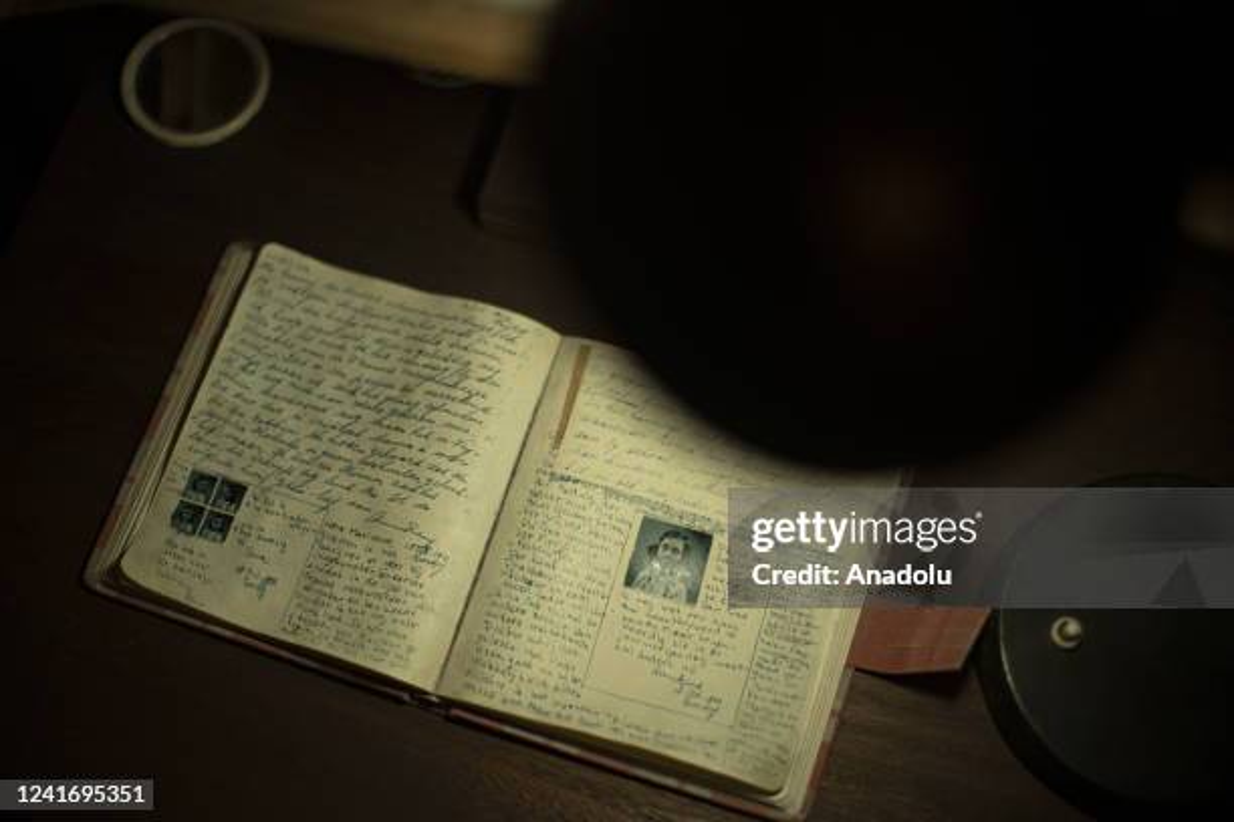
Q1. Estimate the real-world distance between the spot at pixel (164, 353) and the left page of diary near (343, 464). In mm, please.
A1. 106 mm

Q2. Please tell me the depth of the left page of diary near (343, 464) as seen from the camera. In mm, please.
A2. 796 mm

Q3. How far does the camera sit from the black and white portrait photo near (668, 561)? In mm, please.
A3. 784 mm

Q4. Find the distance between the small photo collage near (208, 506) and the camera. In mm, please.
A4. 793 mm

